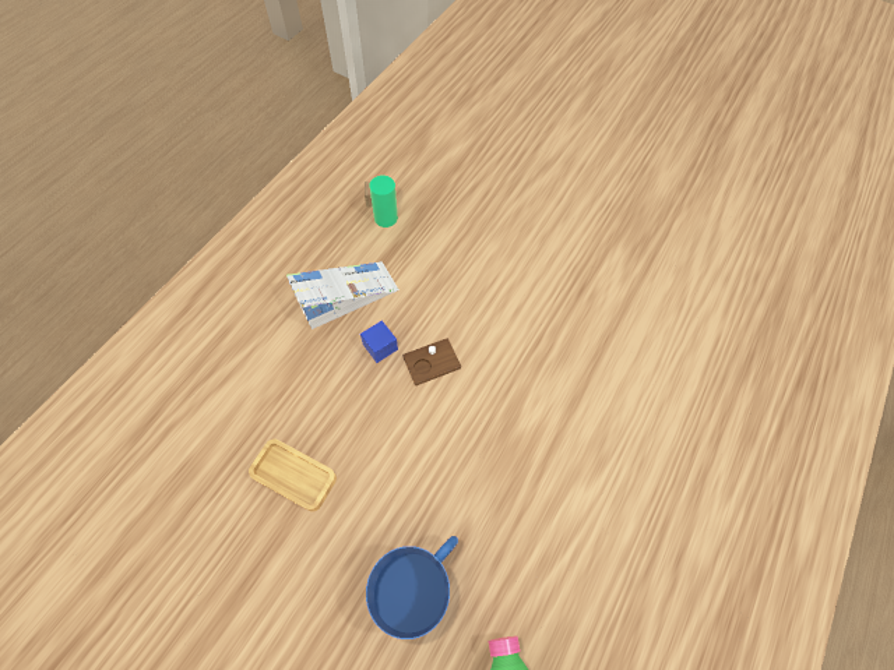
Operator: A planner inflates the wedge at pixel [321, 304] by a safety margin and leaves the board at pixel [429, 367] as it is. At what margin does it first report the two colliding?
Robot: About 0.094 m.
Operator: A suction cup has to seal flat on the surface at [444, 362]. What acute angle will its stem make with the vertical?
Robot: About 1 degree.
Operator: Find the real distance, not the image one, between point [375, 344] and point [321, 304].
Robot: About 0.085 m.
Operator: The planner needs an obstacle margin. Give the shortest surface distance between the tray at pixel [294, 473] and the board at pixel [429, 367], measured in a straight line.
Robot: About 0.144 m.
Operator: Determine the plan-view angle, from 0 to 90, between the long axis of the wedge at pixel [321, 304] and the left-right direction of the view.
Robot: About 29 degrees.
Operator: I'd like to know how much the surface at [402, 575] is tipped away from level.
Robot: About 0 degrees.
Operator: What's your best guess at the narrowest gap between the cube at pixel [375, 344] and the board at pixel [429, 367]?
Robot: About 0.012 m.
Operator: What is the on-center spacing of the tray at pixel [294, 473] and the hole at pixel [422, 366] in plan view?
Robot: About 0.202 m.
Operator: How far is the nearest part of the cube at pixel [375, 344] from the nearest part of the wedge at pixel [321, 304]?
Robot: About 0.049 m.
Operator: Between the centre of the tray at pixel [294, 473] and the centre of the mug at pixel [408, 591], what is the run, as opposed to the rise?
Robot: About 0.186 m.
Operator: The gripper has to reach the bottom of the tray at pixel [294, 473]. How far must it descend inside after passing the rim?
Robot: About 0.010 m.
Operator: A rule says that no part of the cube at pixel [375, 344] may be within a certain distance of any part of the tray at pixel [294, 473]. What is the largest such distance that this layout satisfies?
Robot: About 0.144 m.
